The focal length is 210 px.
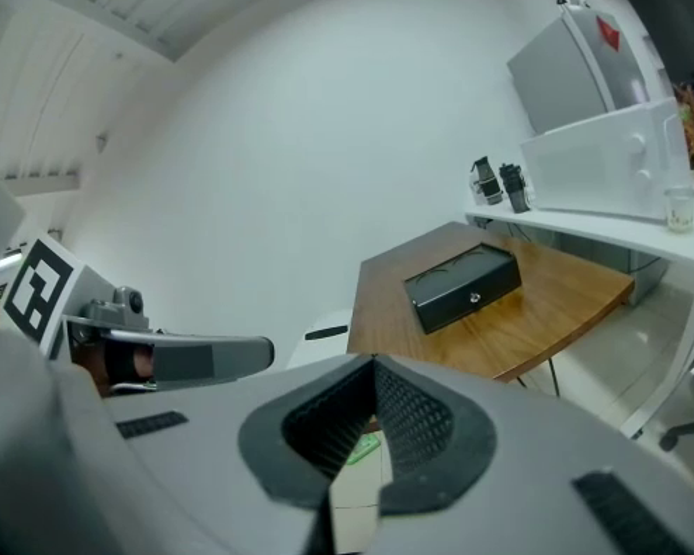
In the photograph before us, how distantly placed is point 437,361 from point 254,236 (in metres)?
1.236

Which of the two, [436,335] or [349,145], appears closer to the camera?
[436,335]

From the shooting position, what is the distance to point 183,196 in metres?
1.238

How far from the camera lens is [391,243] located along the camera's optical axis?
46.27 inches

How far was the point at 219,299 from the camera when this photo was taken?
57.47 inches

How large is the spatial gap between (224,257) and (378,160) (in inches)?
45.36

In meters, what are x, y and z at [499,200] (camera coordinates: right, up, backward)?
(0.771, 0.383, -0.871)

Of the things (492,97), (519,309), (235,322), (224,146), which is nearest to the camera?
(519,309)

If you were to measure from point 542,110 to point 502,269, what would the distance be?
3.680 feet

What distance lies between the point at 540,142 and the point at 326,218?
103.2 cm

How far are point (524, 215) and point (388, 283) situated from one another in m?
0.577

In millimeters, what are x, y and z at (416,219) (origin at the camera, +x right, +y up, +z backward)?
(386, 320, -1112)

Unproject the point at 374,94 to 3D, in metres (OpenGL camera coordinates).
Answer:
(0.125, 0.988, -0.905)

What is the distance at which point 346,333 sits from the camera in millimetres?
1084

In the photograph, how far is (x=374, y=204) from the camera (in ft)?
3.651

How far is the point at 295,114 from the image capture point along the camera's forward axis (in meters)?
0.994

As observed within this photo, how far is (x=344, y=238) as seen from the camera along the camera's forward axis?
1196 mm

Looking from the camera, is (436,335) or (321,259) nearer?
(436,335)

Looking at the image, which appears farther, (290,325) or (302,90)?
(290,325)

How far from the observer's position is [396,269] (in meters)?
0.860

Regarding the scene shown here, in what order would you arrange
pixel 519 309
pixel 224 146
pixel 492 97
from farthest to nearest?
1. pixel 224 146
2. pixel 492 97
3. pixel 519 309

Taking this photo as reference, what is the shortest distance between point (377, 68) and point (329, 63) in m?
0.278

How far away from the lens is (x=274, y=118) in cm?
101.4
